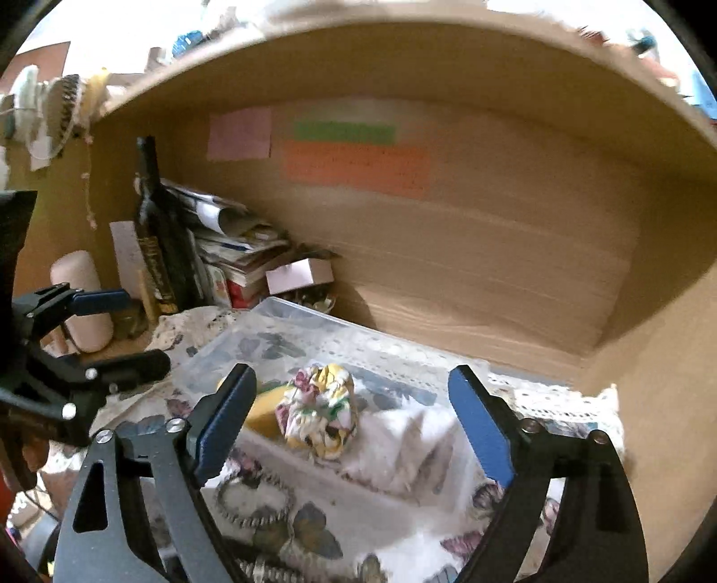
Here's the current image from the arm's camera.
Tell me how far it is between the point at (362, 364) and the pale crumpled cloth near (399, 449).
Roughly 14.9 cm
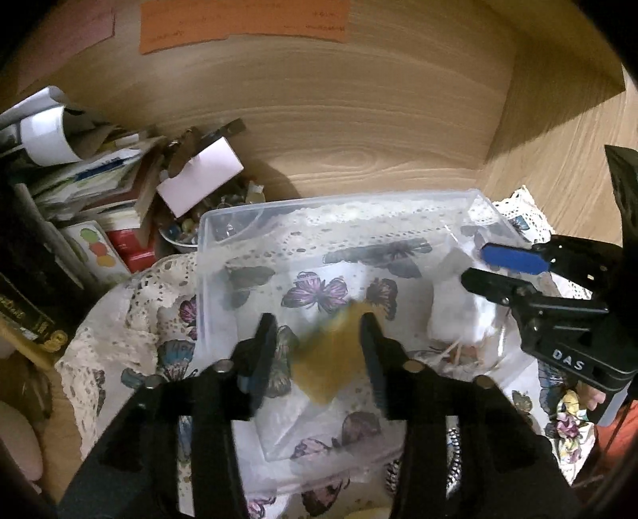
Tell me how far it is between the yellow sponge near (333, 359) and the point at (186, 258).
Roughly 13.4 cm
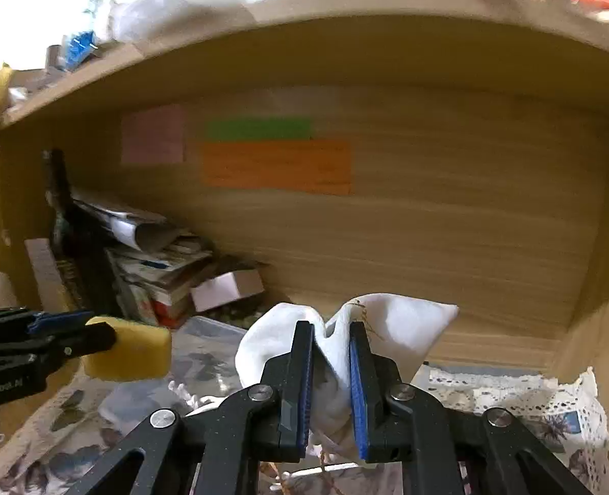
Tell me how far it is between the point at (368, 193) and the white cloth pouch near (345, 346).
Roughly 26.6 cm
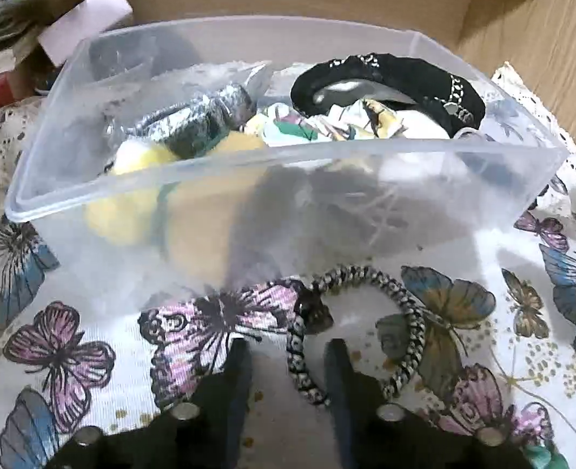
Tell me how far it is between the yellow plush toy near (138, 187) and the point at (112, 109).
Roughly 17.2 cm
